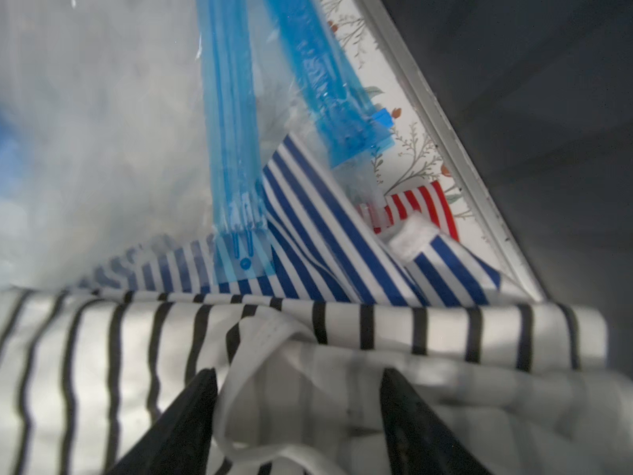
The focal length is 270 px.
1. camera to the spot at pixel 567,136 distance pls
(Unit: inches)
6.7 in
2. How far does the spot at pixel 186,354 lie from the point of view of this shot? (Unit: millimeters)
107 mm
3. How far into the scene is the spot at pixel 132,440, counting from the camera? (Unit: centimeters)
11.2 cm
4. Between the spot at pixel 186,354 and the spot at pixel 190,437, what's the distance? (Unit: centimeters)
4.0 cm
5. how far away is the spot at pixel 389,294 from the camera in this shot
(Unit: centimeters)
10.6 cm
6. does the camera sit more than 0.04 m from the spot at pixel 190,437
Yes
